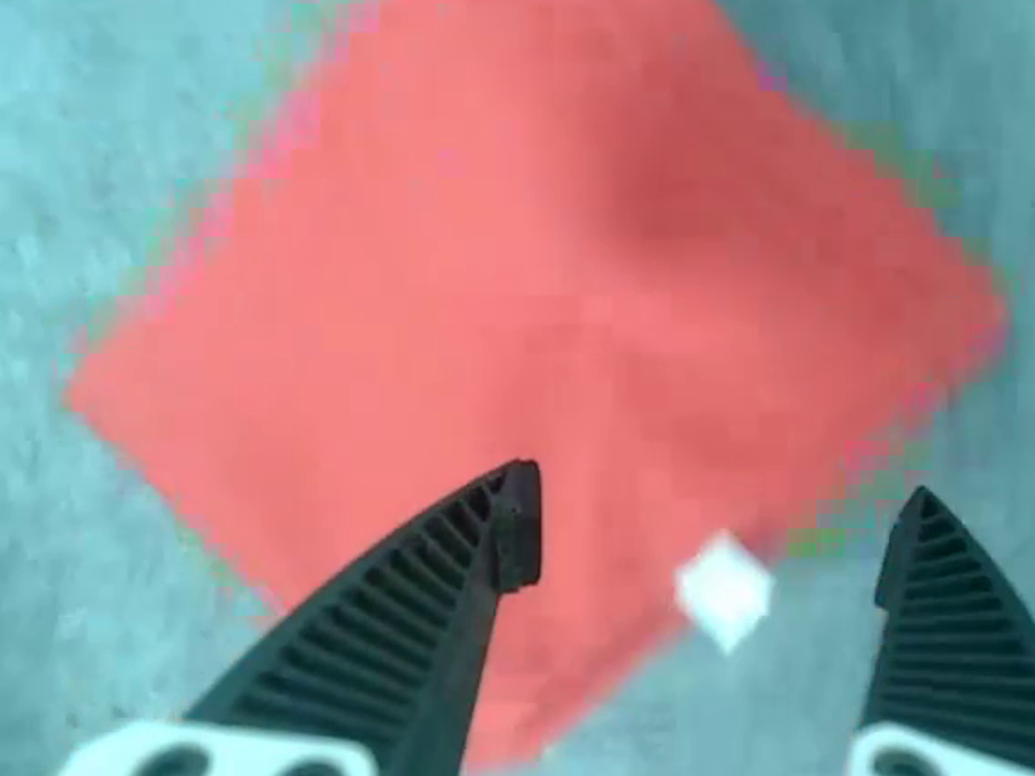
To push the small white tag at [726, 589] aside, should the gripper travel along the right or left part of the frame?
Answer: right
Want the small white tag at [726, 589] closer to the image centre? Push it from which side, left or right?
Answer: right
